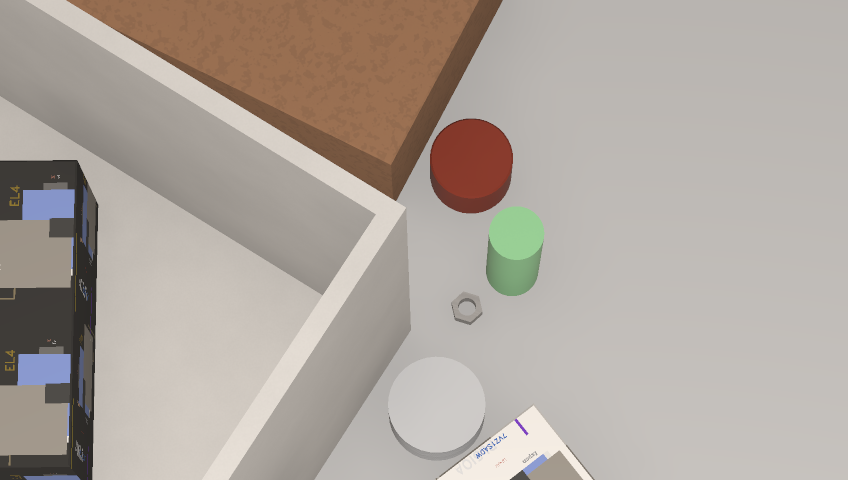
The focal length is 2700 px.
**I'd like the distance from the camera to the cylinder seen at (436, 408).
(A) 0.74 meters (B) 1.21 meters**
(B)

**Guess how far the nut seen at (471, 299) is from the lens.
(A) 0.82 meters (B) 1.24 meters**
(B)

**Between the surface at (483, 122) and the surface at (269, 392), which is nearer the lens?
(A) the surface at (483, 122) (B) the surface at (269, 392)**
(B)

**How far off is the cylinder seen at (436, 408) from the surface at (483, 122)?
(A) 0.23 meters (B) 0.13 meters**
(B)

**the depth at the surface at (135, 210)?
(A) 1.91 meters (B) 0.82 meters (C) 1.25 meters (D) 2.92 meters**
(C)

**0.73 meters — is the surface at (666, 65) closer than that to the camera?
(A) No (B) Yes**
(A)

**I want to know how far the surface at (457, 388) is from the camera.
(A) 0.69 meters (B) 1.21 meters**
(B)

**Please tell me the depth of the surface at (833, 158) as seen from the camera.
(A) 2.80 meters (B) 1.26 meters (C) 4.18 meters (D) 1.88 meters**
(B)

